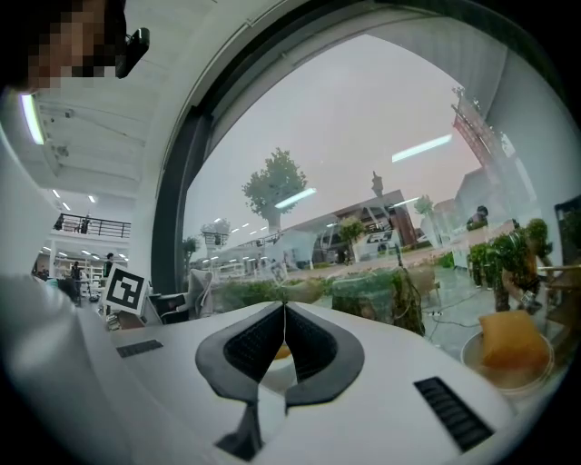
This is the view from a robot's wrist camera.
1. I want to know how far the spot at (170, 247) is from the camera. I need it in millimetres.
619 mm
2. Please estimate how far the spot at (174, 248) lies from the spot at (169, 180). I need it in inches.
17.1 in
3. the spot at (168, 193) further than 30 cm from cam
Yes
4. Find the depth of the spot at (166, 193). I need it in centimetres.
64.9 cm
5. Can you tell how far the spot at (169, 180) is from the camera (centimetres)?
67.1 cm
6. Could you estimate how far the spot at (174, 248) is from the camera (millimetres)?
636 mm
